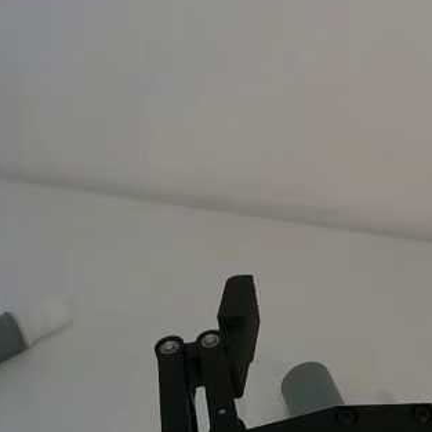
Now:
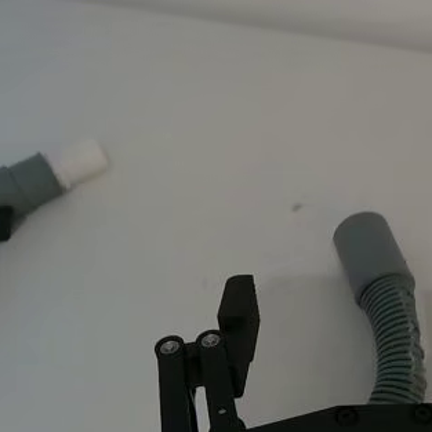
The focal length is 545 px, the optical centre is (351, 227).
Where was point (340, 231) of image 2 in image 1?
[286, 379]
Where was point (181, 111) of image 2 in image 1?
[143, 277]
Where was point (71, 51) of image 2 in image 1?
[43, 225]
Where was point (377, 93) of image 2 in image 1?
[320, 263]
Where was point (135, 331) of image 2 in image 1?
out of view
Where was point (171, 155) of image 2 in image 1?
[132, 315]
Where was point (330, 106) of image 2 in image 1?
[278, 274]
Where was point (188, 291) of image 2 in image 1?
out of view
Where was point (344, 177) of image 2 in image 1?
[290, 334]
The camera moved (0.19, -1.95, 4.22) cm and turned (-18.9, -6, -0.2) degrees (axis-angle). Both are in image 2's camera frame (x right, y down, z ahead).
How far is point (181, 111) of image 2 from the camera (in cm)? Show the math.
Same point in image 1: (143, 277)
Lens distortion: small
Corrected for the turn = (143, 277) rotated by (18.9, 6, 0.2) degrees = (202, 95)
Shift in x = 202 - 181 = 21 px
Pixels from centre = 202 - 351 = -149 px
Depth = (focal length * move right - pixels from centre * move ahead) / shift = (545 * 0.19 - (-149) * 4.22) / 21 = (103.55 - (-628.78)) / 21 = 732.33 / 21 = 34.9 cm
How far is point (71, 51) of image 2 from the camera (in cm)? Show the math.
Same point in image 1: (43, 225)
Lens distortion: small
Corrected for the turn = (43, 225) rotated by (18.9, 6, 0.2) degrees = (100, 42)
Shift in x = 100 - 71 = 29 px
Pixels from centre = 100 - 351 = -251 px
Depth = (focal length * move right - pixels from centre * move ahead) / shift = (545 * 0.19 - (-251) * 4.22) / 29 = (103.55 - (-1059.22)) / 29 = 1162.77 / 29 = 40.1 cm
